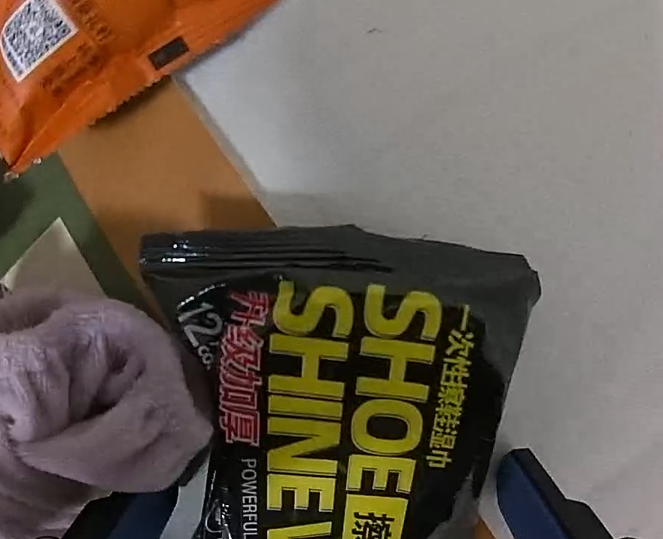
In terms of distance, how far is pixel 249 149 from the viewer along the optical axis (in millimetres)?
95

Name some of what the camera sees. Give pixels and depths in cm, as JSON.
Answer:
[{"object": "white worktop", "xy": [602, 80], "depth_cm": 9.3}, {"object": "black wipes packet", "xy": [339, 442], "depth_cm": 8.1}]

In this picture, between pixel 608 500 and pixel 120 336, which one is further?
pixel 608 500

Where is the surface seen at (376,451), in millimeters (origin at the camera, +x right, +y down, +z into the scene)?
(8, 34, 82)

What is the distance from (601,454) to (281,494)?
80 mm

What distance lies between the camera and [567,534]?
0.217 ft

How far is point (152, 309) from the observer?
0.322ft

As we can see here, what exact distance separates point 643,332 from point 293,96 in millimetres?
98

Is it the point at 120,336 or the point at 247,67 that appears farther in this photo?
the point at 247,67

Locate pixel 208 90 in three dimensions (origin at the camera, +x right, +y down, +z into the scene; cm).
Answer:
(-2.7, -4.0, 9.5)

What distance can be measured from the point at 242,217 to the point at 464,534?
0.085 metres

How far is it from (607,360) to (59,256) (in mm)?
132

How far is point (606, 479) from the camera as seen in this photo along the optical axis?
96 mm

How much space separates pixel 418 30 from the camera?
94 mm

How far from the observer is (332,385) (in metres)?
0.079

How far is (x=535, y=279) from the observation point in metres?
0.084

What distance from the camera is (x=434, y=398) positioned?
8.3 centimetres
